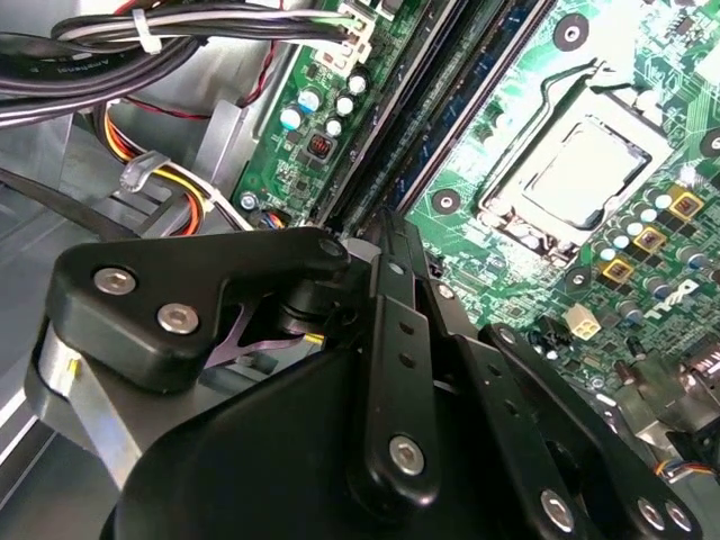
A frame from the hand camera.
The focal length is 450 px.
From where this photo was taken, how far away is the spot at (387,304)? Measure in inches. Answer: 3.8 inches
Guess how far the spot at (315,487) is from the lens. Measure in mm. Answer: 60 millimetres
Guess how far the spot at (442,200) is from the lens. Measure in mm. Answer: 191 millimetres
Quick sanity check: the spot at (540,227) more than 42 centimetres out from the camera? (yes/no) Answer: No
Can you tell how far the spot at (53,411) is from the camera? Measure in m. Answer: 0.080 metres
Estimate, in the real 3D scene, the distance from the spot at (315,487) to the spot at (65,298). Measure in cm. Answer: 4.7 centimetres
